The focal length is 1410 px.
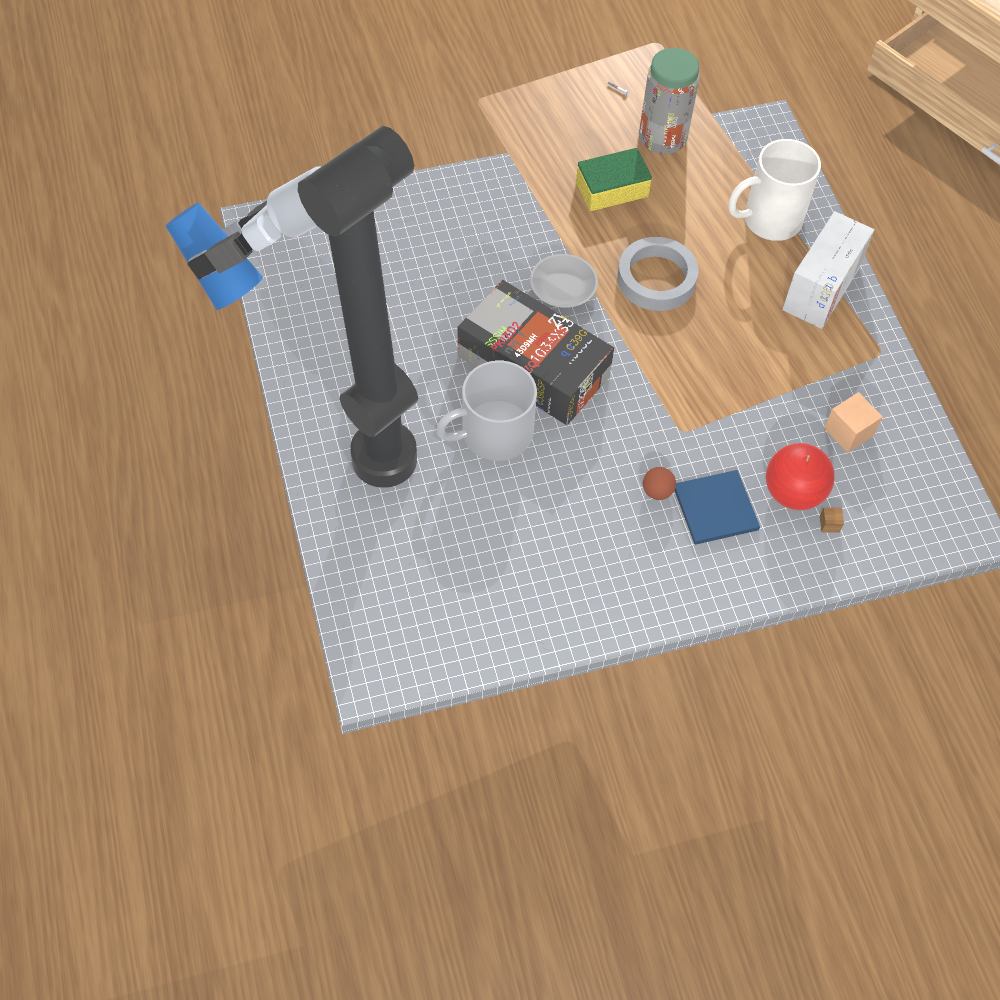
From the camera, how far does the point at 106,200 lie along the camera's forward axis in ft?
9.28

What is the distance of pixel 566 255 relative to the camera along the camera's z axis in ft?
6.08

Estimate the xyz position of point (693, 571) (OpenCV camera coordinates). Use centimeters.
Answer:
(22.7, 8.4, 164.7)

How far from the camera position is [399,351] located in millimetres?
1791

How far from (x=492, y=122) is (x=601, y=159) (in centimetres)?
18.5

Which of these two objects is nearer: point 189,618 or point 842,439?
point 842,439

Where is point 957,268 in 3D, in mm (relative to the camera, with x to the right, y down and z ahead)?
(909, -460, 2796)

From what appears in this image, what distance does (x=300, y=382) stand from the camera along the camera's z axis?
5.786 feet

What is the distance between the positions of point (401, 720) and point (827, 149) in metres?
1.52

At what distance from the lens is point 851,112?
3.00 meters

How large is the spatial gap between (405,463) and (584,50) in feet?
5.61

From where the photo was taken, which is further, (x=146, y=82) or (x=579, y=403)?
(x=146, y=82)

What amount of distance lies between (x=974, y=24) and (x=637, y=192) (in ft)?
3.65

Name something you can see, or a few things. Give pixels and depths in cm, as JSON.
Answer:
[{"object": "block", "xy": [831, 520], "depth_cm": 166.0}, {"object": "jar", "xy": [669, 100], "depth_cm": 187.2}]

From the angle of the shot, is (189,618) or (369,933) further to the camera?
(189,618)

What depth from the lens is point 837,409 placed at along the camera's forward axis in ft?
5.61

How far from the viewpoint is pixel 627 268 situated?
72.23 inches

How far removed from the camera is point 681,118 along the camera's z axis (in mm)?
1905
